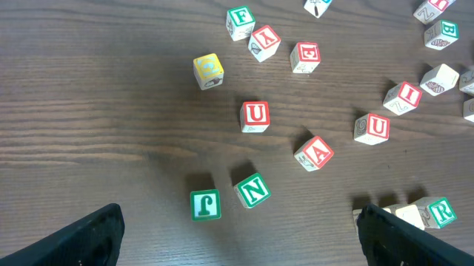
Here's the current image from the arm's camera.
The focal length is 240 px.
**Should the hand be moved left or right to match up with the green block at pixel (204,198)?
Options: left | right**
left

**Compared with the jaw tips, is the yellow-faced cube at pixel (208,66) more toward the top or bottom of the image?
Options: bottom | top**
top

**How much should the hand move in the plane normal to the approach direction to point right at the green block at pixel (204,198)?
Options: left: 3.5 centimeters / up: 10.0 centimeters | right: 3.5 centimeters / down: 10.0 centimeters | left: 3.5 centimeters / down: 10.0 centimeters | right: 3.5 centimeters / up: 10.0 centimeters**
left: 3.5 centimeters / down: 10.0 centimeters

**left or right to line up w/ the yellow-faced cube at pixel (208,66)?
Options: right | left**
left

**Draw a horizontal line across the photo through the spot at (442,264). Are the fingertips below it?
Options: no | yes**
no

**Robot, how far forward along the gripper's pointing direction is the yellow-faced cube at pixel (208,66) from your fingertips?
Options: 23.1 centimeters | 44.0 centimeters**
23.1 centimeters

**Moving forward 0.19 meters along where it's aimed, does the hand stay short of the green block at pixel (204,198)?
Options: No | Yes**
No

